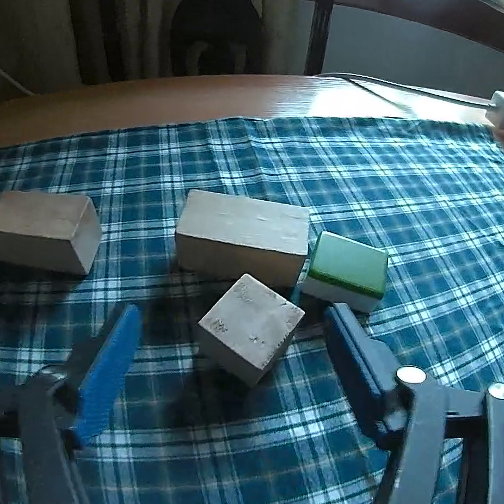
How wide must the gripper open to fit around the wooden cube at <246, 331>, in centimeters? Roughly 3.1 cm.
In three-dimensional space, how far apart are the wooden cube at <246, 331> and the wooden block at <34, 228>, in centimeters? Straight line: 11.0 cm.
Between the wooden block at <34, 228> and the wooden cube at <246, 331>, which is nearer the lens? The wooden cube is closest.
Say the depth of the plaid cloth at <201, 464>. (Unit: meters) Around 0.104 m.
